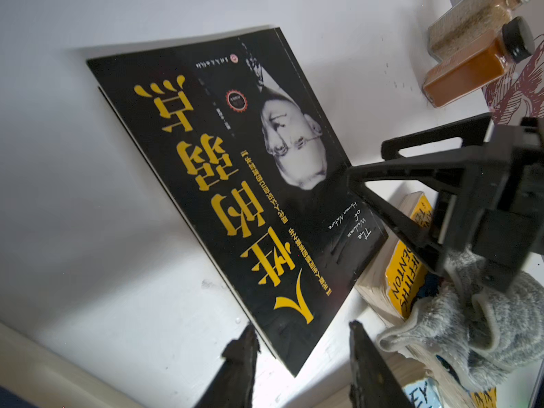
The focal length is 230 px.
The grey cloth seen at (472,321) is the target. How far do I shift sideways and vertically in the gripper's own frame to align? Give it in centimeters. Shift 15.3 centimeters right and 9.3 centimeters down.
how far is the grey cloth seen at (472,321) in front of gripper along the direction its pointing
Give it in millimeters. It's 76 millimeters.
